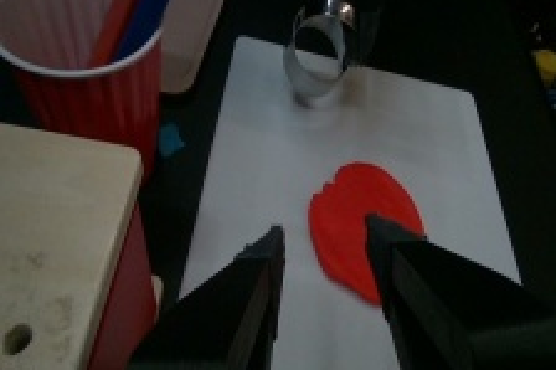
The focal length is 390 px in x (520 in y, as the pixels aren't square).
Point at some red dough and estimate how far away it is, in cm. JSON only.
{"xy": [358, 189], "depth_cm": 32.5}
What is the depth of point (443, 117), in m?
0.41
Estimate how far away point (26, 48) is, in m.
0.24
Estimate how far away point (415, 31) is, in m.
0.48
